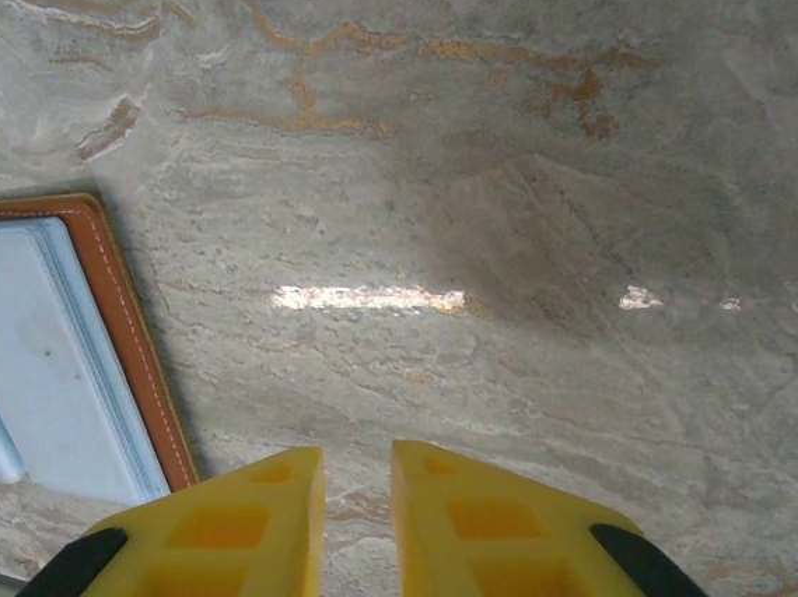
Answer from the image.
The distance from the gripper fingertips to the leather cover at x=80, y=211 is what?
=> 3.6 inches.
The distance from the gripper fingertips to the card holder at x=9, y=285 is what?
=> 4.5 inches.
